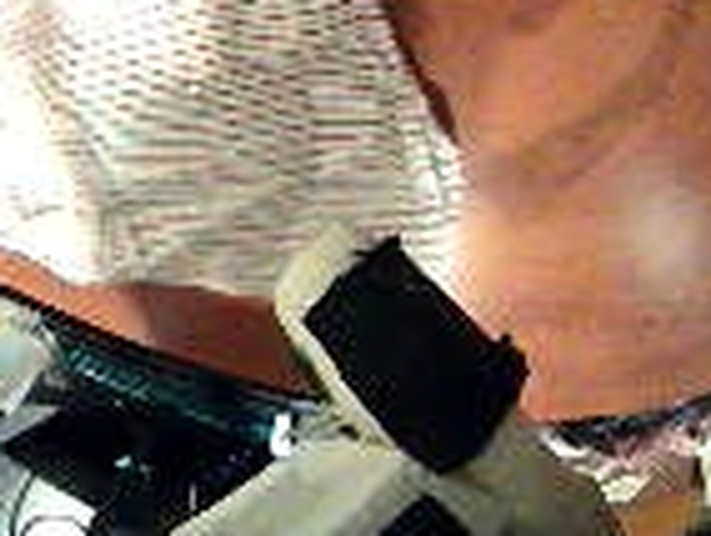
Q: Depth estimate for pixel <373, 57>, please. (in meters) Digits only.
A: 0.123
Q: Measure pixel <32, 147> to pixel <373, 57>, straight line. (in meters) Digits only.
A: 0.184
Q: What distance separates pixel <32, 147> from the camera? (in meters) Digits only.
A: 0.147
Q: So how far is pixel <267, 147> from pixel <62, 162>? (in meters) Digits only.
A: 0.118
Q: distance camera pixel <47, 323>
(in meters) Digits only.
A: 0.416
